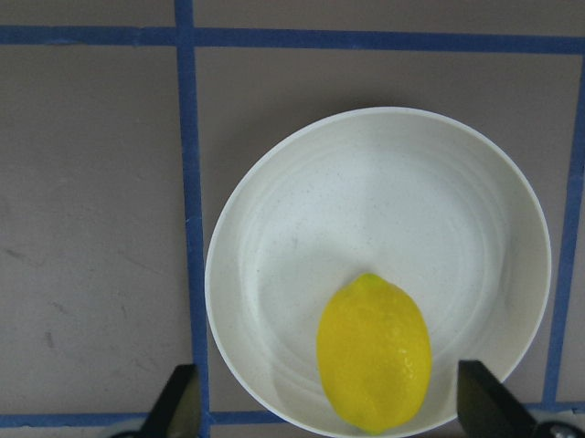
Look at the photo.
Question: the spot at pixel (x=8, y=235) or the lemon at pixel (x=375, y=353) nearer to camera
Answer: the lemon at pixel (x=375, y=353)

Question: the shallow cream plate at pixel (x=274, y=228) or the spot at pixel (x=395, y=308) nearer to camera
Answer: the spot at pixel (x=395, y=308)

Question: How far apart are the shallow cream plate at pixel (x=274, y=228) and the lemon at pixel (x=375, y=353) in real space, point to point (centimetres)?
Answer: 9.1 cm

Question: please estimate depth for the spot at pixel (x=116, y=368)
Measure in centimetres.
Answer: 27.3 cm

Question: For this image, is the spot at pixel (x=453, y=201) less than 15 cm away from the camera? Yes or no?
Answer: no

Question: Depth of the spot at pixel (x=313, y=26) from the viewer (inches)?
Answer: 9.3 in

